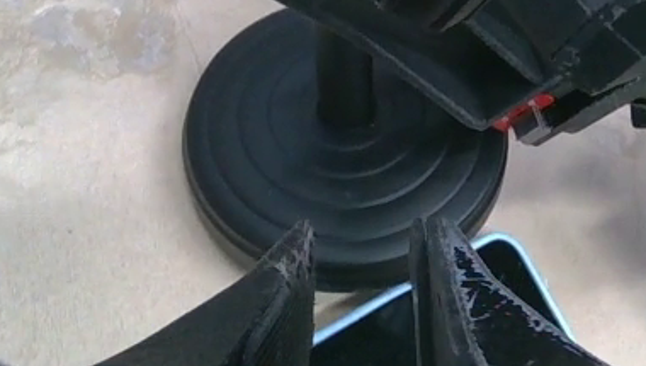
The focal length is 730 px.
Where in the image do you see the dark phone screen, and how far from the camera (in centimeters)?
(366, 331), 26.0 centimeters

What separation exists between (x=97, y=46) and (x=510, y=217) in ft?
0.610

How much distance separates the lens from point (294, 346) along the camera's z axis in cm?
11.1

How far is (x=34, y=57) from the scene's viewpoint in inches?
9.99

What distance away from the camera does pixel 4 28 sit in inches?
9.94

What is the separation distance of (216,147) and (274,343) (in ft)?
0.538

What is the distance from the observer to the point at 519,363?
0.077 m

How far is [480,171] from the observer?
256 millimetres

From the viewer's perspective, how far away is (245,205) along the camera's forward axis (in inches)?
9.74

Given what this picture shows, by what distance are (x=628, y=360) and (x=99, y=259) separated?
23.3 cm

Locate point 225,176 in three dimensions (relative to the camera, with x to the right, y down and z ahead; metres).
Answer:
(-0.031, -0.003, 0.250)

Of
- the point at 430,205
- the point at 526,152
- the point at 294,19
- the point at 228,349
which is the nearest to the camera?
the point at 228,349

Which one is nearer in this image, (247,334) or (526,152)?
(247,334)

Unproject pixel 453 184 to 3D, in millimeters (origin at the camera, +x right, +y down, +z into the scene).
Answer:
(46, 0, 254)

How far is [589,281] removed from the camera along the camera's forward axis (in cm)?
33.3

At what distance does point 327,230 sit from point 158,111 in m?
0.074

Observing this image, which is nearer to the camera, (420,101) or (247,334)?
(247,334)

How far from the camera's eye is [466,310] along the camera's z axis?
0.097 m
